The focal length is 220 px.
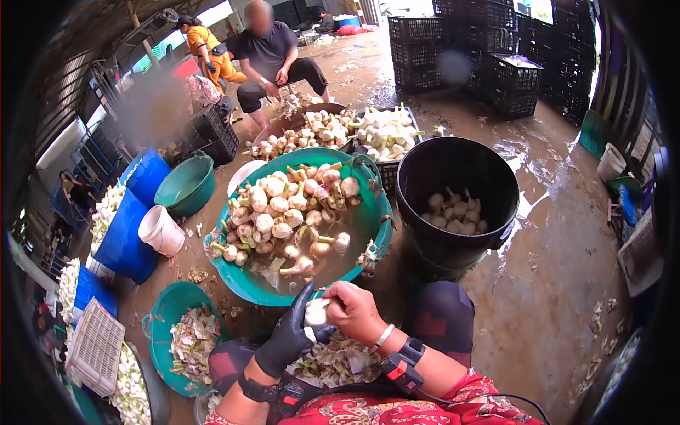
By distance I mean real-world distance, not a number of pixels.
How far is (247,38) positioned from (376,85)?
1.198m

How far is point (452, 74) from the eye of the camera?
1376 mm

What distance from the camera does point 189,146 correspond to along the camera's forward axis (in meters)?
1.424

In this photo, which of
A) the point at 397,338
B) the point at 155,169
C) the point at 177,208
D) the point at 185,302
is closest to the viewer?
the point at 397,338

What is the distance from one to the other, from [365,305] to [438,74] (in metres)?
1.866

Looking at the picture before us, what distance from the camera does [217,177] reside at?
4.863 ft

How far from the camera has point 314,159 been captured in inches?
28.74

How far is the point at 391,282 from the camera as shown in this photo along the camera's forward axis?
766 mm

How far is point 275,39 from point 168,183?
138.6 centimetres

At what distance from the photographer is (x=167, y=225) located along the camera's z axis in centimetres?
100.5

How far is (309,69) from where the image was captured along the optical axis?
1321 millimetres

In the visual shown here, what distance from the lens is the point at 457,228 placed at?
0.661 m

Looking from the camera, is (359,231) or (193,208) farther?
(193,208)

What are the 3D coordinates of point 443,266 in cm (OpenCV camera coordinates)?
(28.8, 16.7, 53.0)

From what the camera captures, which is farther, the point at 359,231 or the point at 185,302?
the point at 185,302

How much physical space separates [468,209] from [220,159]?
1.655 meters

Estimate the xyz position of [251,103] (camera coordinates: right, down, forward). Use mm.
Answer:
(-633, -738, 1367)

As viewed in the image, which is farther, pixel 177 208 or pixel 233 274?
pixel 177 208

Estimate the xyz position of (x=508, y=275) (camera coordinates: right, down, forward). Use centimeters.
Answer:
(68.3, 28.5, 64.3)

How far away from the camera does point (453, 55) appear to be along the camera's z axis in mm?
1263

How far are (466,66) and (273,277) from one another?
1.948m

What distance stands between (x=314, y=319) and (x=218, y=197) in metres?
1.326

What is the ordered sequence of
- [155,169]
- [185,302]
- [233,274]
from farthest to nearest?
[155,169]
[185,302]
[233,274]
